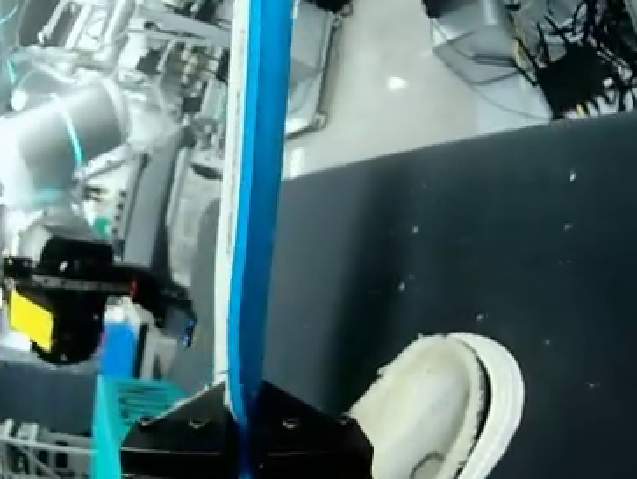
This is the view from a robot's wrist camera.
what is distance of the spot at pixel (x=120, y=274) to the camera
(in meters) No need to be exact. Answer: 0.27 m
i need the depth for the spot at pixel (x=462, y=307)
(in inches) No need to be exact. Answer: 9 in
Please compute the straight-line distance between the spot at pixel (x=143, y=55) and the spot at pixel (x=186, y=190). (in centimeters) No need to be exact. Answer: 276 cm
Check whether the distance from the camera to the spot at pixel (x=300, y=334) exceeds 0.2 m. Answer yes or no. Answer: yes
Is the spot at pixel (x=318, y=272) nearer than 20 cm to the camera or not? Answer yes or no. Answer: no
